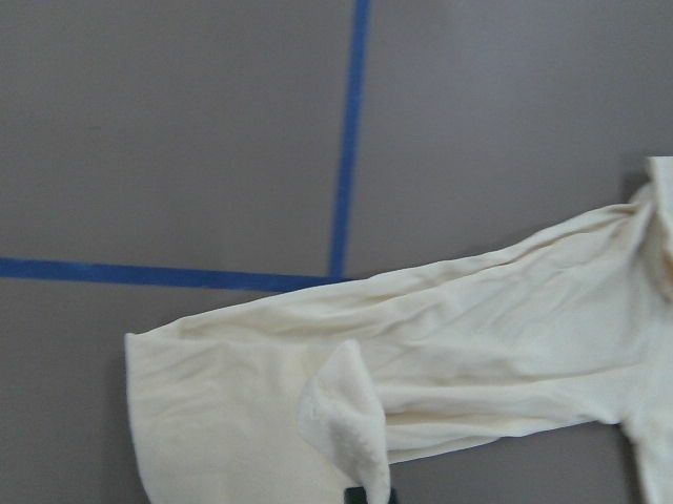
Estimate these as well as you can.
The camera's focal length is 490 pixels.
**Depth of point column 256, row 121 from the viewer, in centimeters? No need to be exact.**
Looks like 29 cm.

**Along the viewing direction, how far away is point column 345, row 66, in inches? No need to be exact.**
12 in, roughly.

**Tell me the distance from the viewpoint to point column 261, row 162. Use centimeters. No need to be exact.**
It's 28 cm away.

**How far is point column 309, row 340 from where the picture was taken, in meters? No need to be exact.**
Roughly 0.27 m.

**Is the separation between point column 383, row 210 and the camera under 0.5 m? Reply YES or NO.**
YES

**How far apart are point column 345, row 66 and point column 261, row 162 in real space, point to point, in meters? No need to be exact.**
Roughly 0.08 m.

